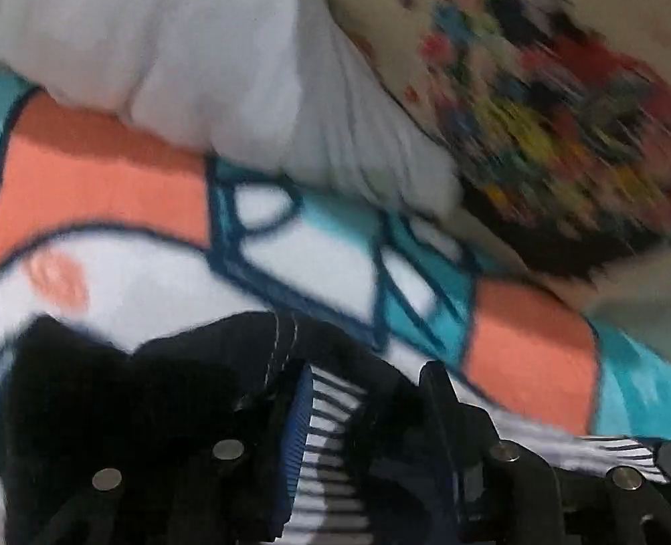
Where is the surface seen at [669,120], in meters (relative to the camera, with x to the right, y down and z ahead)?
(0.114, -0.052, 0.099)

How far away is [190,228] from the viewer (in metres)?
0.185

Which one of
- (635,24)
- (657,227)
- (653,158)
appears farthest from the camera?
(657,227)

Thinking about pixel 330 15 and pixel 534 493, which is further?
pixel 330 15

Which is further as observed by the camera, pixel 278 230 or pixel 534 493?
pixel 278 230

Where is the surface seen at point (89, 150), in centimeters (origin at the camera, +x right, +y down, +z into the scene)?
(-12.9, -6.2, 17.9)

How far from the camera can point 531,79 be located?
0.121m

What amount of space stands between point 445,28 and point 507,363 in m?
0.183

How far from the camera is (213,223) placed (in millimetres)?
191

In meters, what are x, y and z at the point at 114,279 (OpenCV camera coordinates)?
(-0.096, 0.003, 0.159)

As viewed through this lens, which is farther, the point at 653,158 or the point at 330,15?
the point at 330,15

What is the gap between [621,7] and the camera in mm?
81

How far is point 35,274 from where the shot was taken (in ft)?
0.469

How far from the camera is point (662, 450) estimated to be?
147 millimetres

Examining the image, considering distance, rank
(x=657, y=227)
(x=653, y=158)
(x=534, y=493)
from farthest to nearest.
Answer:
(x=657, y=227), (x=653, y=158), (x=534, y=493)

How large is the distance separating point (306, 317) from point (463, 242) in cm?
12.0

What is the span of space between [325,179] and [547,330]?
178mm

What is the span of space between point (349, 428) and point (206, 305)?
79 millimetres

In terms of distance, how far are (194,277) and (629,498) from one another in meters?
0.173

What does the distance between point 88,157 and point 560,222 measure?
0.235 meters

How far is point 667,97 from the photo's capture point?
0.305 ft

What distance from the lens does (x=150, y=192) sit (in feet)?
0.603

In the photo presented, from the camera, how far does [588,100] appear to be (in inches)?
4.46
